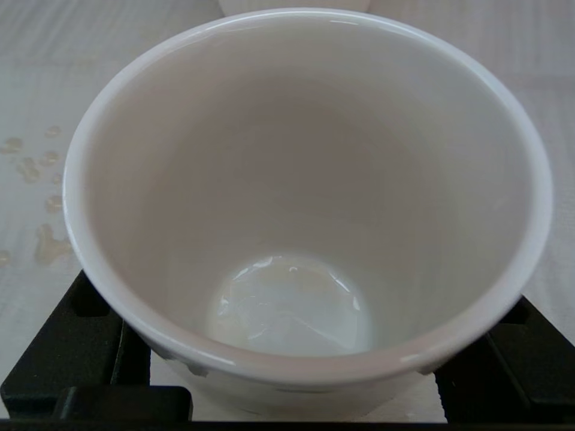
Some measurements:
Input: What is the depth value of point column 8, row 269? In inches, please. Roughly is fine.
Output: 7 inches
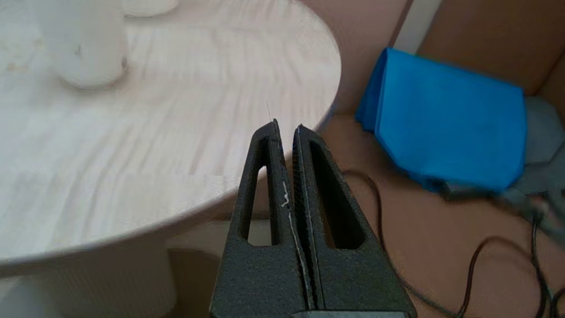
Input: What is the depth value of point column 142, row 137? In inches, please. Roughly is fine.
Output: 11 inches
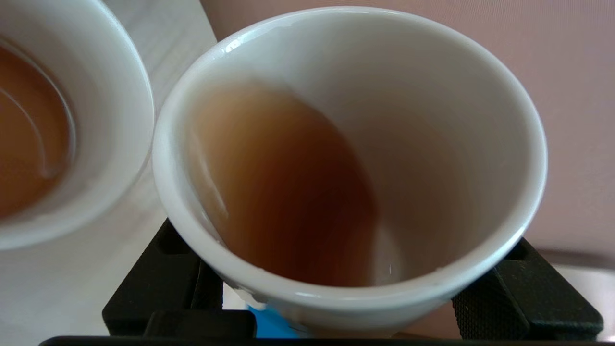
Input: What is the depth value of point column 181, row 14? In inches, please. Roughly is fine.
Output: 10 inches
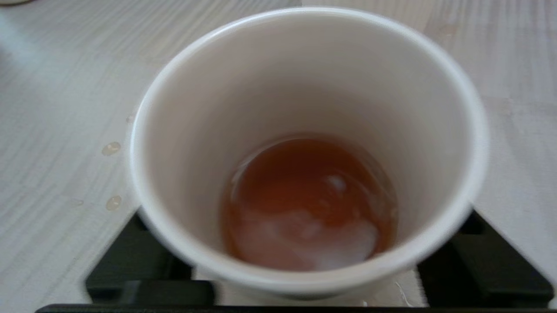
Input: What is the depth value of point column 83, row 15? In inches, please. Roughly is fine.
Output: 11 inches
